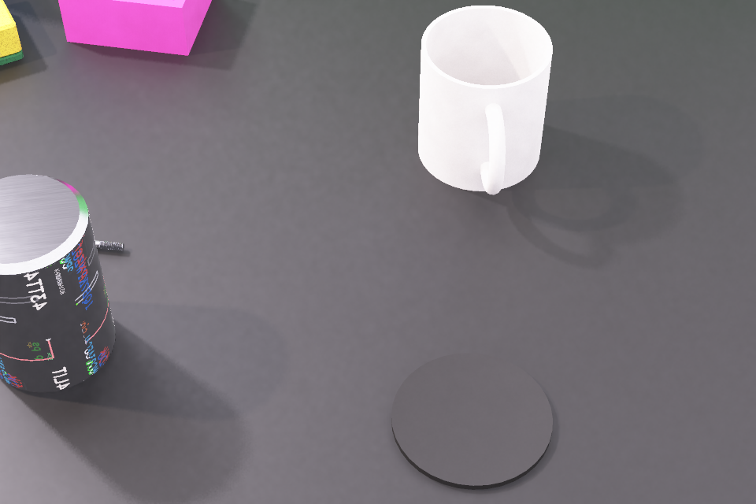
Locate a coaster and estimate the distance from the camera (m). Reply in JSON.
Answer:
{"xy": [472, 420], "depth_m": 0.755}

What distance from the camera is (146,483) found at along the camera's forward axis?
2.400 ft

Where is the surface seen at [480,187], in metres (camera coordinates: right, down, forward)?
(0.068, -0.042, 0.881)

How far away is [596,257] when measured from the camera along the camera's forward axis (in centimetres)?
84.4

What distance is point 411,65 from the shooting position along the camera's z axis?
97.0 cm

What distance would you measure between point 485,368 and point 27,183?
27.9cm

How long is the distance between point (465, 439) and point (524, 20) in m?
0.285

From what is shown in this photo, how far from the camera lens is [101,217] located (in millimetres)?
867

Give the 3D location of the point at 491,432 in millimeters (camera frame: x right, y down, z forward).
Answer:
(64, 101, 749)

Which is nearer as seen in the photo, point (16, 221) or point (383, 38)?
point (16, 221)

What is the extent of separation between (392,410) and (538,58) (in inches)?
10.30

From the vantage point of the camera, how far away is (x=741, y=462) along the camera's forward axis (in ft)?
2.431

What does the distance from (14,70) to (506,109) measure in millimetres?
369

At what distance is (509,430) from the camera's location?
2.462 feet

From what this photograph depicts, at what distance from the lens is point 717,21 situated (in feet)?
3.297

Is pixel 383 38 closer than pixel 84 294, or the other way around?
pixel 84 294

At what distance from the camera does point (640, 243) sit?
85.2 cm

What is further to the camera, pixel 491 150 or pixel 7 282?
pixel 491 150
